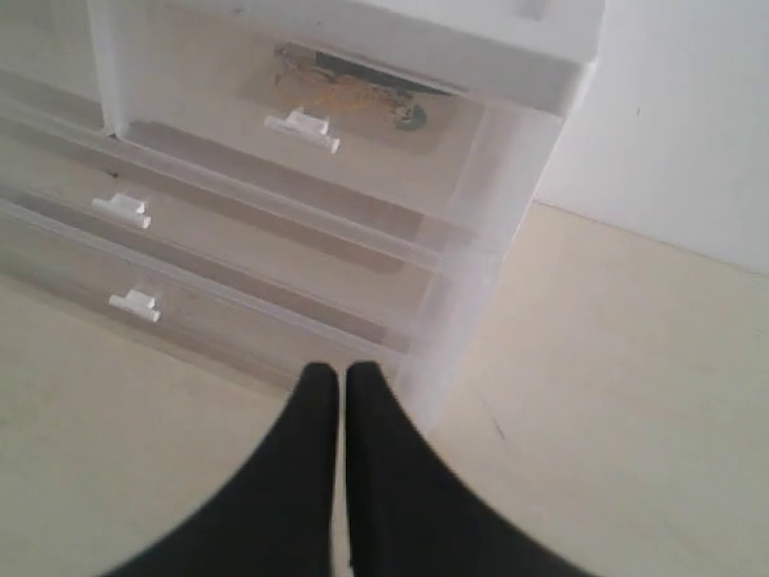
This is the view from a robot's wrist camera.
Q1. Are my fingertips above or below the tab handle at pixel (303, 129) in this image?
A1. below

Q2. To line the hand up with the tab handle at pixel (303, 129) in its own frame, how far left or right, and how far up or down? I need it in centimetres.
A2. left by 1.8, up by 2.1

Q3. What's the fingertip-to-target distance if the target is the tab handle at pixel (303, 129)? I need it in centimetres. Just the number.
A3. 16.4

